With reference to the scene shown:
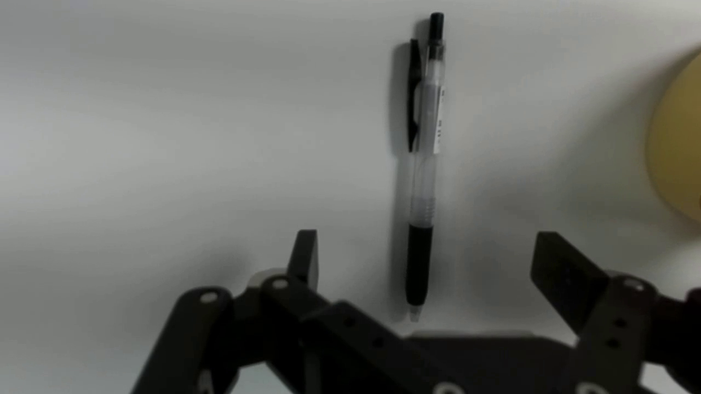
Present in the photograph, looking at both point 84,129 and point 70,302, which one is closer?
point 84,129

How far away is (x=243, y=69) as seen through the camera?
176 mm

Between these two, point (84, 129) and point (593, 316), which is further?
point (84, 129)

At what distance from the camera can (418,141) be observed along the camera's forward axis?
17.9 cm

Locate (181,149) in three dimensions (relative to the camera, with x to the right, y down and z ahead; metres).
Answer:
(-0.080, -0.023, 0.186)

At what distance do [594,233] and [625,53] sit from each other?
0.082 metres

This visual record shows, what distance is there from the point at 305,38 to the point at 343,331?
131mm

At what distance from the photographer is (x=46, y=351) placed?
218 millimetres

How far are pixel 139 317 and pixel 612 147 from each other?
0.248 m

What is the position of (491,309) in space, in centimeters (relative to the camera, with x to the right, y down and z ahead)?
(7.1, 5.7, 20.7)

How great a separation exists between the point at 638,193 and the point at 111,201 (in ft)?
0.822

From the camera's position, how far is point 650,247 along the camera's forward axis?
7.76 inches

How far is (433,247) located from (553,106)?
0.276ft

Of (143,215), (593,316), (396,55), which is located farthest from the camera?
(143,215)

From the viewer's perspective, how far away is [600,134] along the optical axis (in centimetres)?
18.2

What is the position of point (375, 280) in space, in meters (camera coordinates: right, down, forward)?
(0.012, 0.042, 0.204)

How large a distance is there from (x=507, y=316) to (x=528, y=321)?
0.038 feet

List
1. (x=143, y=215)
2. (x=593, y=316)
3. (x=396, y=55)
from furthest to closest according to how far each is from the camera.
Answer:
(x=143, y=215) > (x=396, y=55) > (x=593, y=316)

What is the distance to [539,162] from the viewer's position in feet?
0.611

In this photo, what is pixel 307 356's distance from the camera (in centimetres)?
9.7

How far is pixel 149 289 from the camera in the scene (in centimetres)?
20.7

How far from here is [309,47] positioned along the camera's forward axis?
0.173 meters

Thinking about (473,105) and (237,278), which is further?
(237,278)
